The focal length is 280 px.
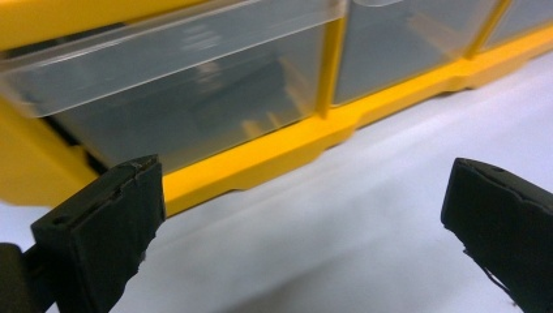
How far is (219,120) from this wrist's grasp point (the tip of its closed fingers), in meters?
0.048

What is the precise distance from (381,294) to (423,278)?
2.3 cm

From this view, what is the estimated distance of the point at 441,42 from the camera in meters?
0.170

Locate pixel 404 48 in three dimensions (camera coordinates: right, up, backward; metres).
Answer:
(0.072, 0.060, -0.158)

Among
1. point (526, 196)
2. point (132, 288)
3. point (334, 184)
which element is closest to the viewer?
point (526, 196)

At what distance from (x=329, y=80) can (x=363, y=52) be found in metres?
0.022

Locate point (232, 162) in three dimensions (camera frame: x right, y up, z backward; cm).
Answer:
(-2.3, -0.3, -15.2)

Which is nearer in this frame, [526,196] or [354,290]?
[526,196]

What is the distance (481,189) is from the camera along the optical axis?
0.245 feet

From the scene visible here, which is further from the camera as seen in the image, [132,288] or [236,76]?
[132,288]

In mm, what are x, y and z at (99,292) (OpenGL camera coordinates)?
(-38, -29, -60)

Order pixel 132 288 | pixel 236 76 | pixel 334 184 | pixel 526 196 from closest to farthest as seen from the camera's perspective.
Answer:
pixel 526 196
pixel 236 76
pixel 132 288
pixel 334 184

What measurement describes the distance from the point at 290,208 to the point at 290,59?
3.15 inches

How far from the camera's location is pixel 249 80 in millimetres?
122

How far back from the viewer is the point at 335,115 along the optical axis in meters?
0.168

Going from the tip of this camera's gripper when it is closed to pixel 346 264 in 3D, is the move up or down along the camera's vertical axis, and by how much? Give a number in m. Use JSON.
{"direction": "down", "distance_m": 0.046}

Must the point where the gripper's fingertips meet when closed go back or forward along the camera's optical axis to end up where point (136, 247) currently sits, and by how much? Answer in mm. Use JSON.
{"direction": "back", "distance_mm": 40}

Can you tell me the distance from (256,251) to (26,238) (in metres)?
0.126

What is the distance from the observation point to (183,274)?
140 mm

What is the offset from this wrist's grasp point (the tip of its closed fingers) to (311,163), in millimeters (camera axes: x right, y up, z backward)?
(12, 3, -64)

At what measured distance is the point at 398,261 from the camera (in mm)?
142

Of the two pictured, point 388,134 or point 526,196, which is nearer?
point 526,196

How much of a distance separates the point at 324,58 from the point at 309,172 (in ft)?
0.224

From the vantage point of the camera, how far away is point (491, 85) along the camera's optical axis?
0.216 m

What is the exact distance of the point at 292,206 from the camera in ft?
0.524

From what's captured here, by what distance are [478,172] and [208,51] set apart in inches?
3.49

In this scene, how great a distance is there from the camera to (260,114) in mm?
144
